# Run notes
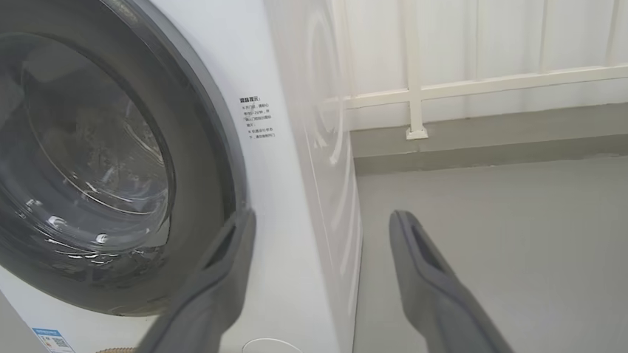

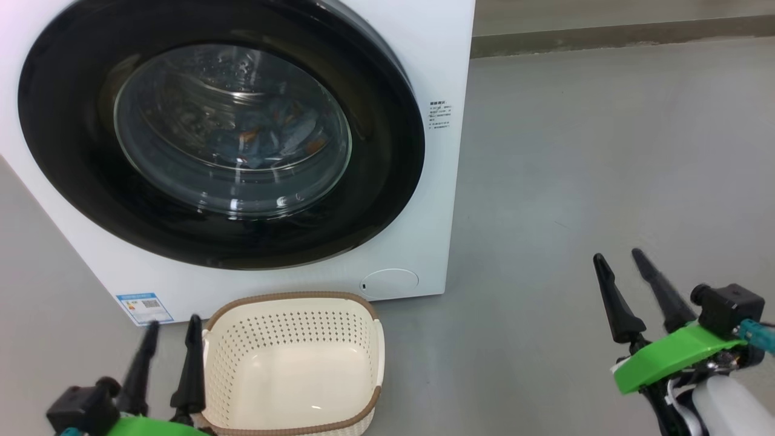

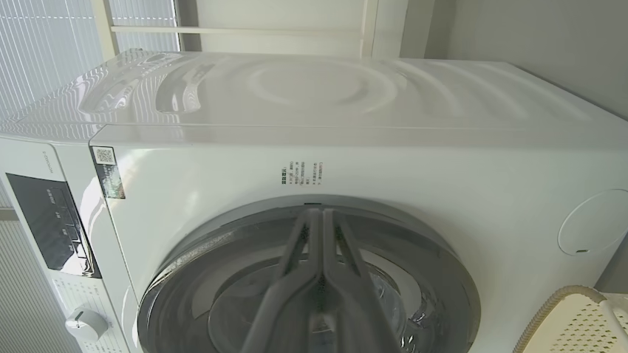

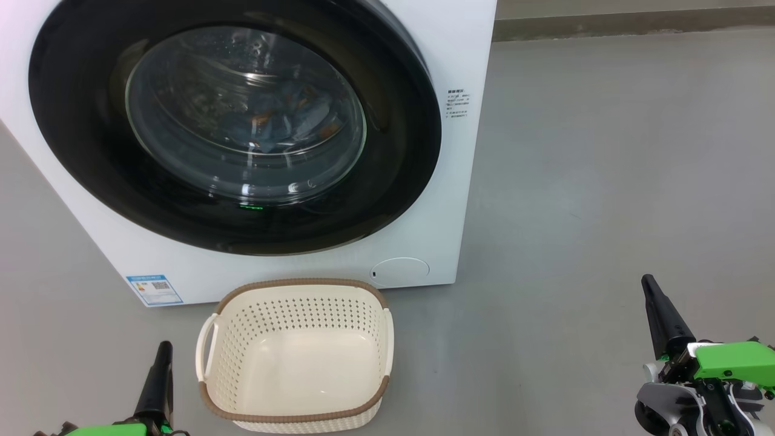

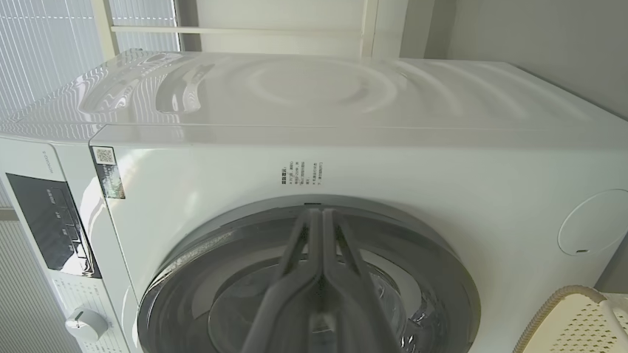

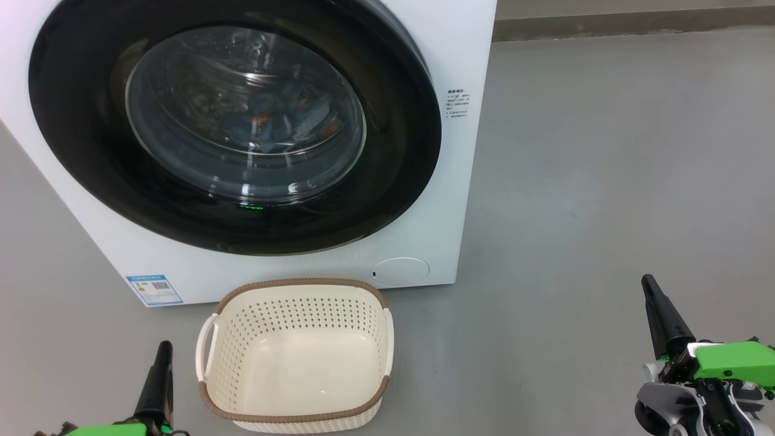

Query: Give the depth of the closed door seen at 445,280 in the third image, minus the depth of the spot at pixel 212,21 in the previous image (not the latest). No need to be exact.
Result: -634 millimetres.
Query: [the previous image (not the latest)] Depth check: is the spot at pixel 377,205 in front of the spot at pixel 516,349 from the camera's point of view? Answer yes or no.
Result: Yes.
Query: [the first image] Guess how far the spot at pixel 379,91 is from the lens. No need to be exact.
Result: Approximately 1176 millimetres.
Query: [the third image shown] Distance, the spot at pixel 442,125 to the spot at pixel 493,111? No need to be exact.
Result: Approximately 105 millimetres.
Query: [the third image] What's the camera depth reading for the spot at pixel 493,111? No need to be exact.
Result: Approximately 495 millimetres.
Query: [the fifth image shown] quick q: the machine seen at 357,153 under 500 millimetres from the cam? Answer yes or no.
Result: Yes.
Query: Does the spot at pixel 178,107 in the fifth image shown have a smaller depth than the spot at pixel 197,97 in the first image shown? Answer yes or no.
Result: No.
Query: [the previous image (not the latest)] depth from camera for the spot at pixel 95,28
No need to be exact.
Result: Approximately 1127 millimetres.
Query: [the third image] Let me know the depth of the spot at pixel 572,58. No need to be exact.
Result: Approximately 606 millimetres.
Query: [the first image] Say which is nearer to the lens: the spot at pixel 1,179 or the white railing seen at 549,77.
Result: The spot at pixel 1,179.
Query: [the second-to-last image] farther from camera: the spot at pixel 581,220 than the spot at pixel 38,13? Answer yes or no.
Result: No.
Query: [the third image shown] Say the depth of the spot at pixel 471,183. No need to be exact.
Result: Approximately 420 millimetres.
